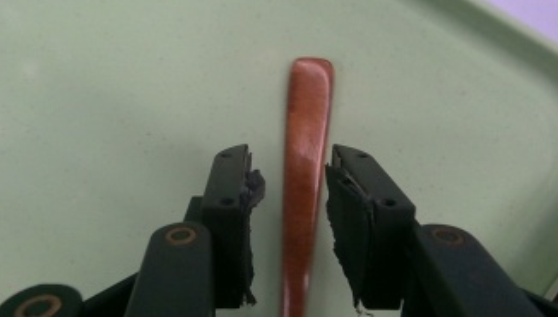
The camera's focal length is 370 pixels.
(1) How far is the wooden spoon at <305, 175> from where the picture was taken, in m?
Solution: It's roughly 0.14 meters from the lens.
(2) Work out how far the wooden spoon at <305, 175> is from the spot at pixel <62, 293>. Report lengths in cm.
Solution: Somewhere around 9 centimeters.
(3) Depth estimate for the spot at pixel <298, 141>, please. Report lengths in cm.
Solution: 14 centimeters from the camera.
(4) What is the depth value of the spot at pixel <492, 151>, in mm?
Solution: The depth is 135 millimeters.
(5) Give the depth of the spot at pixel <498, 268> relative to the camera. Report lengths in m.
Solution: I'd say 0.06 meters.
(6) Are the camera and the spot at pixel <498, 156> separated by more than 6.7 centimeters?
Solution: Yes.
